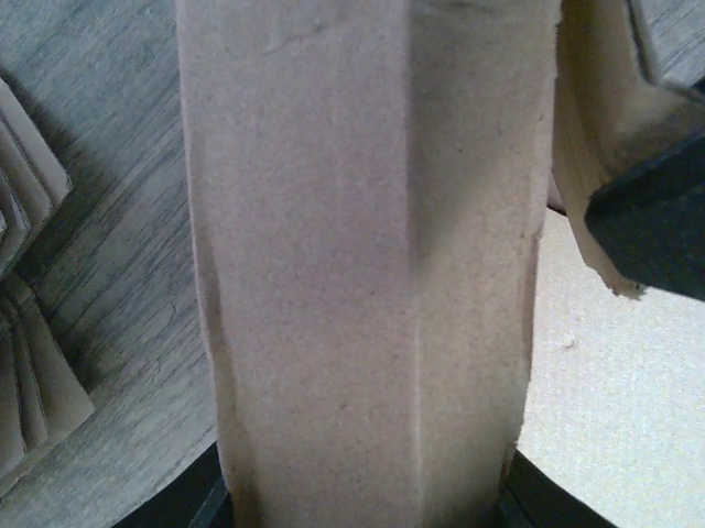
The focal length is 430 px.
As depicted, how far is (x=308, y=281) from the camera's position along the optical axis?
0.160 feet

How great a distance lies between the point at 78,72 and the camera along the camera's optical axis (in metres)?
0.18

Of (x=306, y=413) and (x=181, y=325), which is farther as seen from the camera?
(x=181, y=325)

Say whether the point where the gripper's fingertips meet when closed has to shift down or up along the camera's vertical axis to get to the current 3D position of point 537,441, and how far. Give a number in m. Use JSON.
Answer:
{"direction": "down", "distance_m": 0.033}

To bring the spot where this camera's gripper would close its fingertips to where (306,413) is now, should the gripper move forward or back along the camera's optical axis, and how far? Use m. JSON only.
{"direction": "back", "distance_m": 0.044}

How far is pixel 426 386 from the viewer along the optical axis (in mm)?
46

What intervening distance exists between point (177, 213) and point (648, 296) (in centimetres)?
18.6

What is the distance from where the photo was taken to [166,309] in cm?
18.4

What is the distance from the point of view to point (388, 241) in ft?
0.14

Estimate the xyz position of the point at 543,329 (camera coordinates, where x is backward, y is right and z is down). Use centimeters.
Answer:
(-16.3, 7.1, 2.3)

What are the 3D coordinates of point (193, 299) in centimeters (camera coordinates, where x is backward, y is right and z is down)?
(-18.2, -6.9, 1.4)

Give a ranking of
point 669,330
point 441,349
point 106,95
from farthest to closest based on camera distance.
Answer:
1. point 106,95
2. point 669,330
3. point 441,349

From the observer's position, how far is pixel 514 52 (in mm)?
45

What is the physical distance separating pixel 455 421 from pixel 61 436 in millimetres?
188

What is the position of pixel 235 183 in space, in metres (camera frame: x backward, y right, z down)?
(-0.052, -0.015, -0.010)

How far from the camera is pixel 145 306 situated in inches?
7.28

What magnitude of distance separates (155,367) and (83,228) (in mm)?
68

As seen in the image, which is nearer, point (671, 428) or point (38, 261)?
point (671, 428)

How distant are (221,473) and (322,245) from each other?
3.7 centimetres

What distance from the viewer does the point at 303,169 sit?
0.05 metres

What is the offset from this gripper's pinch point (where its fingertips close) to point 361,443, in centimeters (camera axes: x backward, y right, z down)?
(4.6, 0.0, -1.5)

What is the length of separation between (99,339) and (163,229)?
0.192ft

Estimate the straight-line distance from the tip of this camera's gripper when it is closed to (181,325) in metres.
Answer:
0.12

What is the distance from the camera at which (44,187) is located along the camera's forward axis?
0.17m

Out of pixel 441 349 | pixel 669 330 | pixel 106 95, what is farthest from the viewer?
pixel 106 95
